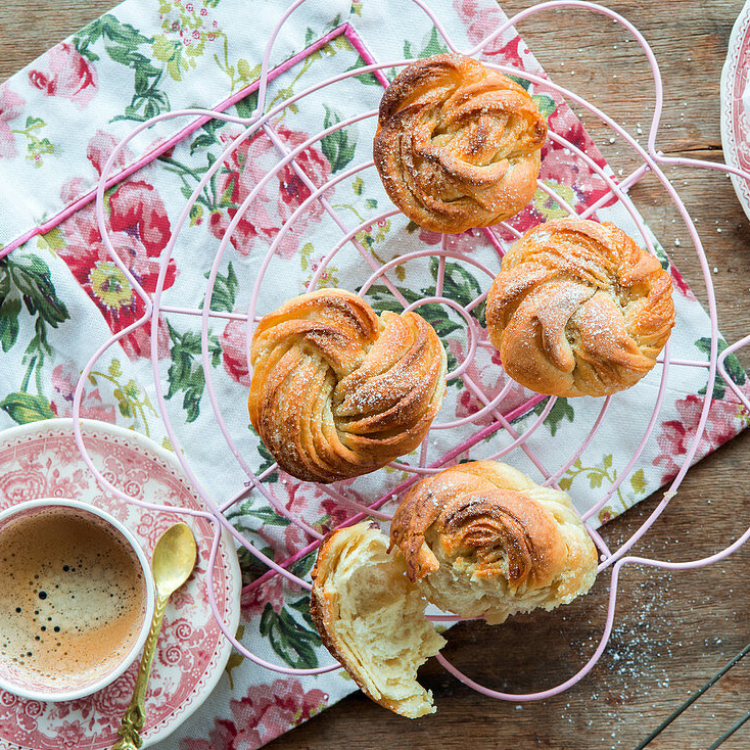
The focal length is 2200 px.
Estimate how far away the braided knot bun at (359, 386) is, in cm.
96.5
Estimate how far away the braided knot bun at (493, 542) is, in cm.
95.7
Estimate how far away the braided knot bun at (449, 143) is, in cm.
97.8
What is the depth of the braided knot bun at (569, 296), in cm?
97.0
